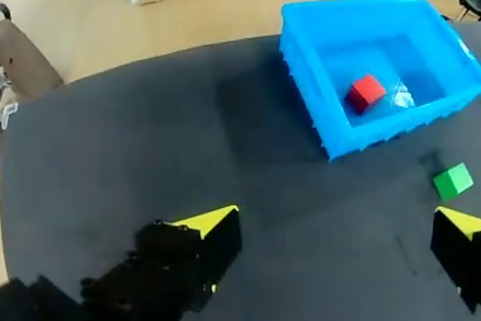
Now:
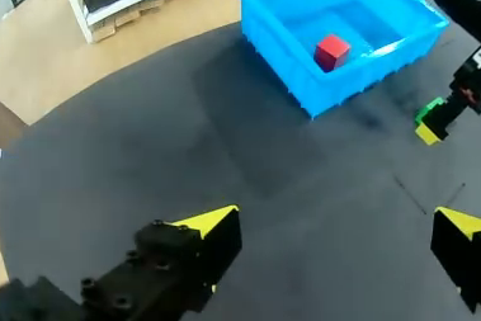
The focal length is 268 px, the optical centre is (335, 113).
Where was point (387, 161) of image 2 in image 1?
[394, 218]
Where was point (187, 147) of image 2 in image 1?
[200, 160]
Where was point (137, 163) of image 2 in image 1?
[149, 162]
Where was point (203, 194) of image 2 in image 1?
[207, 211]
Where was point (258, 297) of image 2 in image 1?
[236, 316]
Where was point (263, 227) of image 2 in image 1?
[257, 256]
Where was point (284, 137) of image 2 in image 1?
[299, 173]
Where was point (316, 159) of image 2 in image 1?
[325, 202]
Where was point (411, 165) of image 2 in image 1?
[416, 226]
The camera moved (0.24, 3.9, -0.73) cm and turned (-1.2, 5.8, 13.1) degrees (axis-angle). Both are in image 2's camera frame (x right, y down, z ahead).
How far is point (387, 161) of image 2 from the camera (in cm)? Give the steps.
In image 1: (394, 218)
Lens distortion: too large to triangulate
Estimated depth ≈ 27.0 cm
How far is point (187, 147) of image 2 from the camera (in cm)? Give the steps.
In image 1: (200, 160)
Lens distortion: too large to triangulate
Estimated depth ≈ 23.1 cm
